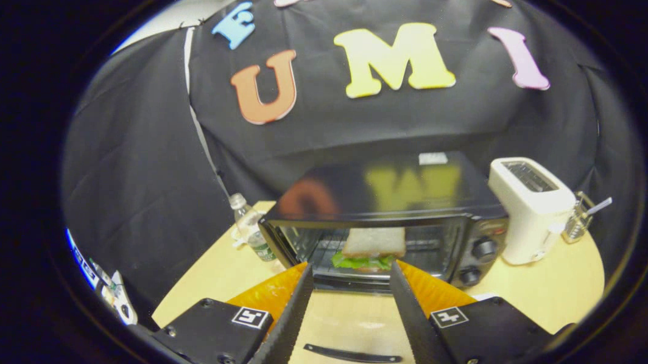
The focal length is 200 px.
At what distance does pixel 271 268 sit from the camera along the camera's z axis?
402 millimetres

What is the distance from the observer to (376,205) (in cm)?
23.9

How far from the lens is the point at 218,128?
2.670 feet

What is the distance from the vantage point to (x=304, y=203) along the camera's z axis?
0.960ft

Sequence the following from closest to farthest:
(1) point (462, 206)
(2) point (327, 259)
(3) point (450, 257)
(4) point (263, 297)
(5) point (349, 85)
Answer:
1. (4) point (263, 297)
2. (1) point (462, 206)
3. (3) point (450, 257)
4. (2) point (327, 259)
5. (5) point (349, 85)

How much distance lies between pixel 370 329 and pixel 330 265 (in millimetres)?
149

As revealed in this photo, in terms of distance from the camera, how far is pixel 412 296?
0.271 feet

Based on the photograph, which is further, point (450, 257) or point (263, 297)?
point (450, 257)

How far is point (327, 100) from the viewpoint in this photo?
23.78 inches

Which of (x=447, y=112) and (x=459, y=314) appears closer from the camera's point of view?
(x=459, y=314)

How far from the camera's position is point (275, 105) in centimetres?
67.6

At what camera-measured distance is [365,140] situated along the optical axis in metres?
0.614

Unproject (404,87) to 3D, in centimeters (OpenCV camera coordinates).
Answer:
(23.5, -33.2, 49.7)

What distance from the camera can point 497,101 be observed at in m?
0.375

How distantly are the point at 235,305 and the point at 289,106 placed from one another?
0.705 metres

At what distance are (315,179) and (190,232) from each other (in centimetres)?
88.9

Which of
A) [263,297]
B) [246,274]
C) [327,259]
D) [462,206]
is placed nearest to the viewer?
[263,297]

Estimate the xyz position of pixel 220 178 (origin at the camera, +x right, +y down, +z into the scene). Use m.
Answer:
(-0.572, -0.030, 0.979)

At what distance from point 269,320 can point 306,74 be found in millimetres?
715

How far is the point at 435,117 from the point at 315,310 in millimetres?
640

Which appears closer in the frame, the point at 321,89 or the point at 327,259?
the point at 327,259

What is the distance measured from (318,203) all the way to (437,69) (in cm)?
56.6

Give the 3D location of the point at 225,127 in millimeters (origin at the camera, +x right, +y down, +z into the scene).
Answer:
(-467, -288, 801)
